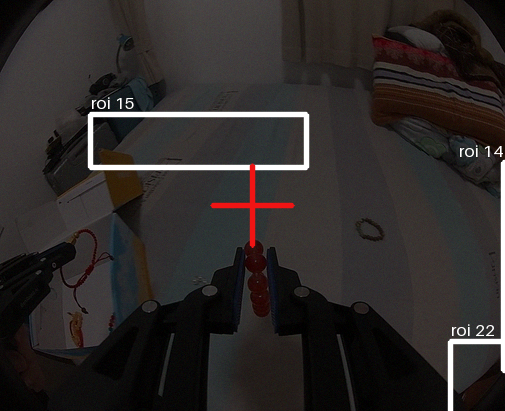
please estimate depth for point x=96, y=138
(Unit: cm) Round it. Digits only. 70
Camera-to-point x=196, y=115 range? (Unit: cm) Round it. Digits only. 81
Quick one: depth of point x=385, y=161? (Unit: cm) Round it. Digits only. 50
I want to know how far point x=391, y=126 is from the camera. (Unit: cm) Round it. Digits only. 63
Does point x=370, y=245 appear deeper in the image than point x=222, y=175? nope
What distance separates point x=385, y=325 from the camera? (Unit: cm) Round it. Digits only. 5
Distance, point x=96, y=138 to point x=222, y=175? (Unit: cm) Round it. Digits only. 81
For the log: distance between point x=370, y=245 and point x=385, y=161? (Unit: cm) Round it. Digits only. 33
